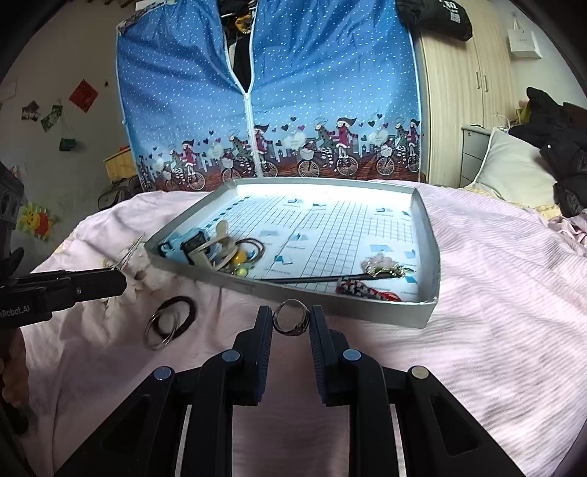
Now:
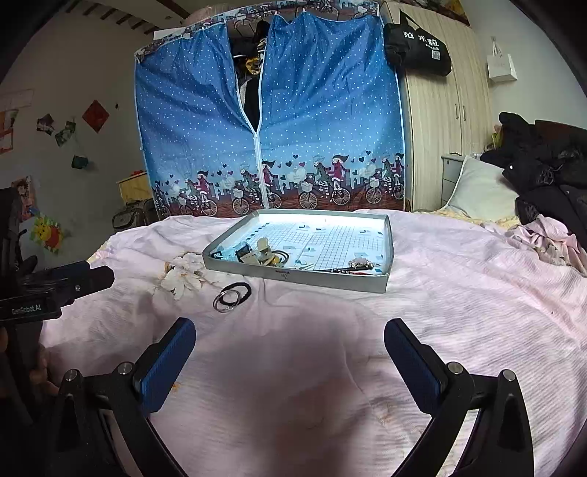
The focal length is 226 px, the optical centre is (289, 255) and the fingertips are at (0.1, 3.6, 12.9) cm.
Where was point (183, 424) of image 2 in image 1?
out of view
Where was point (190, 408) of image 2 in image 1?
out of view
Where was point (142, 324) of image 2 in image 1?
[64, 354]
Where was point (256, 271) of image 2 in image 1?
[209, 277]
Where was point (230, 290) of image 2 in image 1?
[169, 308]
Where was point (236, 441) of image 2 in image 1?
out of view
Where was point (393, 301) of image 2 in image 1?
[441, 353]
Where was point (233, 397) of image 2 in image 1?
out of view
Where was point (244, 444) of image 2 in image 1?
out of view
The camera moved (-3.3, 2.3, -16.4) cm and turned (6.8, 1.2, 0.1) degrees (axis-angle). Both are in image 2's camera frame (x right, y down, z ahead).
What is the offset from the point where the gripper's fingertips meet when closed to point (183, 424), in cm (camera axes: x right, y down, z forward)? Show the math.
Match in image 1: out of view, so can't triangulate
Depth by eye: about 14.0 cm
Right of the camera: about -9.4 cm
Down from the camera: about 14.8 cm
Offset = (right, down, depth) - fingertips = (-9.4, 14.8, 14.0) - (0.1, 3.6, 12.9) = (-9.5, 11.2, 1.1) cm
Is that point where the fingertips would close? no
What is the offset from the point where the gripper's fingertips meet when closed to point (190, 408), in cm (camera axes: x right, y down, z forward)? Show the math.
Match in image 1: out of view, so can't triangulate
Depth by eye: about 15.4 cm
Right of the camera: about -9.0 cm
Down from the camera: about 13.8 cm
Offset = (right, down, depth) - fingertips = (-9.0, 13.8, 15.4) - (0.1, 3.6, 12.9) = (-9.1, 10.2, 2.5) cm
Is that point where the fingertips would close? no
